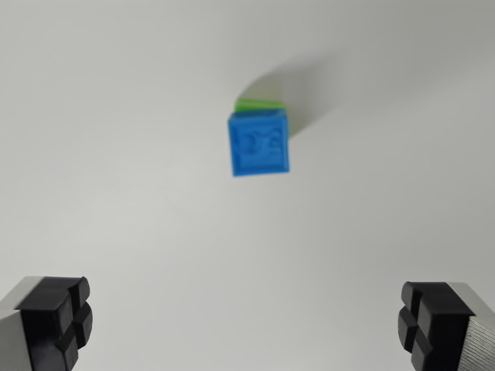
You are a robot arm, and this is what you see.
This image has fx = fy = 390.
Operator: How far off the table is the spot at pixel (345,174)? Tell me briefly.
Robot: It's 0.0 centimeters up.
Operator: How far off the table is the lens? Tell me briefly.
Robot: The camera is at 45.7 centimeters.
